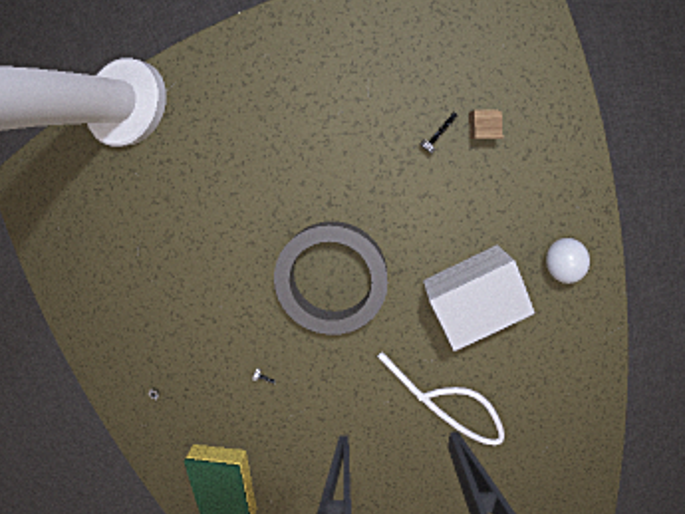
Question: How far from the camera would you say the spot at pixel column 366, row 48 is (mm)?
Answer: Roughly 352 mm from the viewpoint.

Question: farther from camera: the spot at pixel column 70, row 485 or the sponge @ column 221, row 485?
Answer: That's the spot at pixel column 70, row 485.

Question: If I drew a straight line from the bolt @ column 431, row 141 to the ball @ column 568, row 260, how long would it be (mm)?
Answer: Around 161 mm.

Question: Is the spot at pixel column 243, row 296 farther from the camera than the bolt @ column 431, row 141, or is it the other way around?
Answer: My answer is the spot at pixel column 243, row 296.

